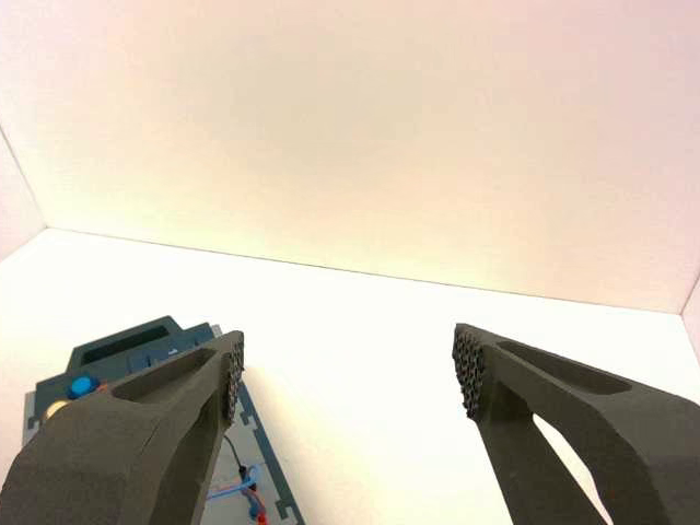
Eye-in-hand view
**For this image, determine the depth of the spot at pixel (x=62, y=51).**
Maybe 66.7 cm.

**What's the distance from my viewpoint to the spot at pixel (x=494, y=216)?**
64.3 cm, roughly.

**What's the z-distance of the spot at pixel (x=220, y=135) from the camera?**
Roughly 68.0 cm from the viewpoint.

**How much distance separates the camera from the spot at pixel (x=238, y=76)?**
About 61.9 cm from the camera.

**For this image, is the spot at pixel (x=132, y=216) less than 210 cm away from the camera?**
yes

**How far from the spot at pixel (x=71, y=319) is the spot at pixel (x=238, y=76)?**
My estimate is 45.4 cm.

